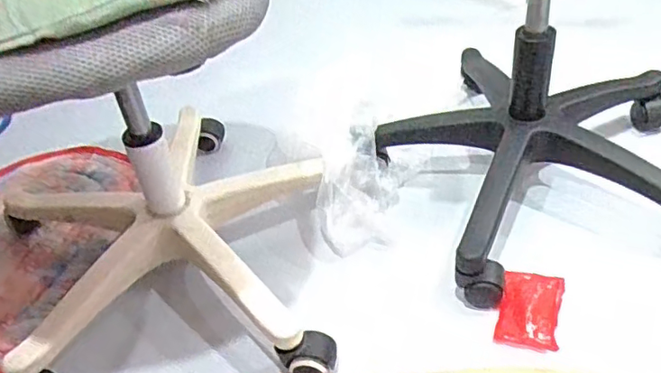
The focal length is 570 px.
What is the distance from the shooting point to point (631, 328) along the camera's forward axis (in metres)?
0.635

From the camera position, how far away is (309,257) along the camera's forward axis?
2.645ft

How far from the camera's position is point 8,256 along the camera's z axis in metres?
0.858

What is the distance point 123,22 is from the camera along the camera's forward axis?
1.378 ft

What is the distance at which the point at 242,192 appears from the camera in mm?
814

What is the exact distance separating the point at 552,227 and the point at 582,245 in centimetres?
4.6

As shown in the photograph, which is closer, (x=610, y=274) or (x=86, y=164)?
(x=610, y=274)

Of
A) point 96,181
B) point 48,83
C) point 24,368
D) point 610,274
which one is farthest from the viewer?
point 96,181

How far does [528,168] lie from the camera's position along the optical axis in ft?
2.818

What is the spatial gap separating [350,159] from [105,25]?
1.503 ft

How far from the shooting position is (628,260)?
73.0cm

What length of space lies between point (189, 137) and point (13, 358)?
402mm

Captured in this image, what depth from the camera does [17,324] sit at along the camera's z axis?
76.0 centimetres

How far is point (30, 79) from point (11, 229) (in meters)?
0.551

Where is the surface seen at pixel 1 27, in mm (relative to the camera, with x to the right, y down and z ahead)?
(-235, -113, 407)

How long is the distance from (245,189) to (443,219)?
0.950ft

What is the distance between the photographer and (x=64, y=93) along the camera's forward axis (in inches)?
15.97

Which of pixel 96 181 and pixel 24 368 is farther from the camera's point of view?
pixel 96 181

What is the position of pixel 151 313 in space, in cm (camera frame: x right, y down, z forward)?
(-24.0, 17.0, 76.1)

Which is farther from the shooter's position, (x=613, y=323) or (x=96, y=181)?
(x=96, y=181)

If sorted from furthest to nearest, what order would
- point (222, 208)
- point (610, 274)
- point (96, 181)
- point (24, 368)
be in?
point (96, 181) → point (222, 208) → point (610, 274) → point (24, 368)

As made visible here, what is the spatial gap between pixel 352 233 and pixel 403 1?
98.2cm

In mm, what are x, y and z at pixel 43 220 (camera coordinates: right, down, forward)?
(-433, 52, 859)
